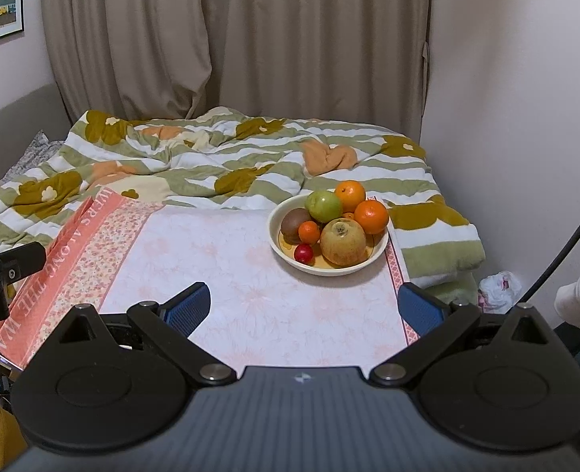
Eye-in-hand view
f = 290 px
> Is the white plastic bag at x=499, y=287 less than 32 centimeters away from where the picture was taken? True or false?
False
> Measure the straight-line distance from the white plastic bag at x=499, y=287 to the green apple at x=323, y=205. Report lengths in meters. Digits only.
0.655
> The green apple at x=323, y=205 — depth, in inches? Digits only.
18.5
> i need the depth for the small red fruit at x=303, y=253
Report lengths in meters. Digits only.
0.454
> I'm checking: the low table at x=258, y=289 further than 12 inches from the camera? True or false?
True
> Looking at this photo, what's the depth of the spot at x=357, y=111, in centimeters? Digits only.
152.0
